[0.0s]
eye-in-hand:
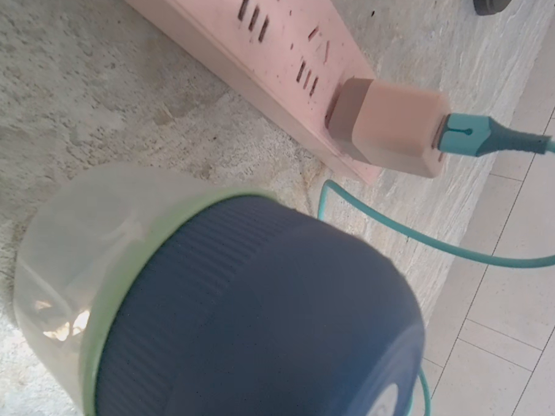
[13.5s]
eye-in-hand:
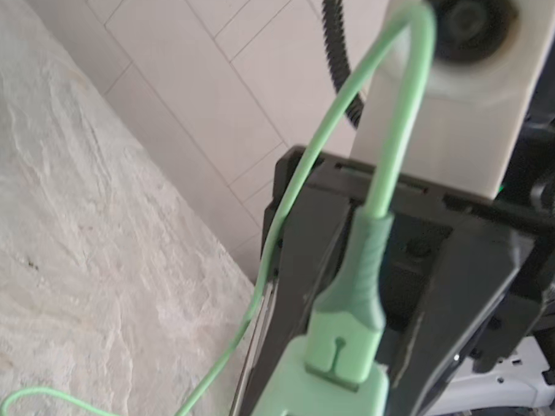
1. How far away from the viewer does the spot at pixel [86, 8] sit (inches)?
about 24.7 inches
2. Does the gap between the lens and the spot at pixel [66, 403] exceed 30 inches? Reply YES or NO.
NO
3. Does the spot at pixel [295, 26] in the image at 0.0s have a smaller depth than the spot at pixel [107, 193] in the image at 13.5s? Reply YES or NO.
YES
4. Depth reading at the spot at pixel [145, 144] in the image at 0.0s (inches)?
about 6.2 inches
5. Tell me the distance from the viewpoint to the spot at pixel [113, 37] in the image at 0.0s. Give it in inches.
about 5.4 inches
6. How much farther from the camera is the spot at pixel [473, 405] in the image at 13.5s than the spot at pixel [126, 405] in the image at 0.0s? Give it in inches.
13.2 inches
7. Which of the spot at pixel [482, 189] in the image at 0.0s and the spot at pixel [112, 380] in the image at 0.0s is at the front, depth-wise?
the spot at pixel [112, 380] in the image at 0.0s
